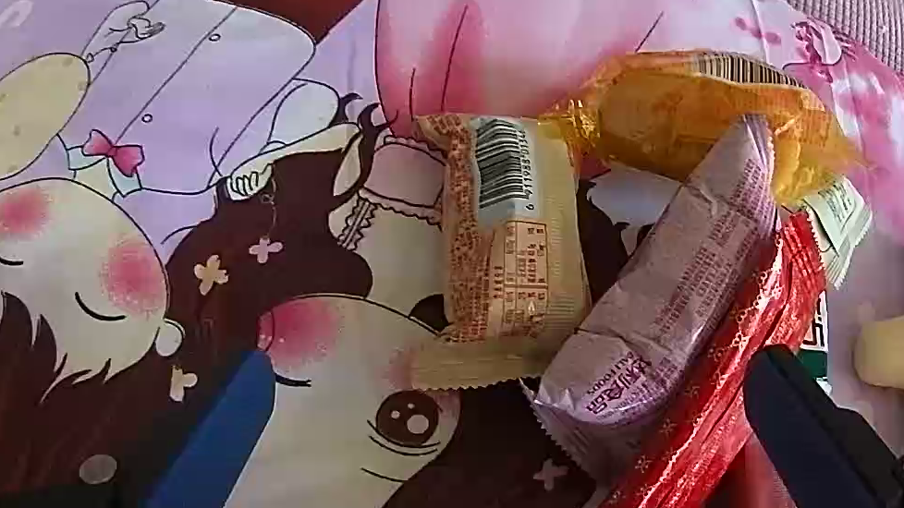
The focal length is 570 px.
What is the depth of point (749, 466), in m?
0.15
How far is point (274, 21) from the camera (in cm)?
21.1
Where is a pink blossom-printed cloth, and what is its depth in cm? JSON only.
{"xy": [145, 155], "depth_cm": 17.3}
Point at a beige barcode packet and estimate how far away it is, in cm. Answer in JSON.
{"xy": [515, 263], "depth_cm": 15.7}
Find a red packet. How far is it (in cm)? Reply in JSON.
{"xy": [700, 434], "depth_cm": 12.6}
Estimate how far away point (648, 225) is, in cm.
21.4
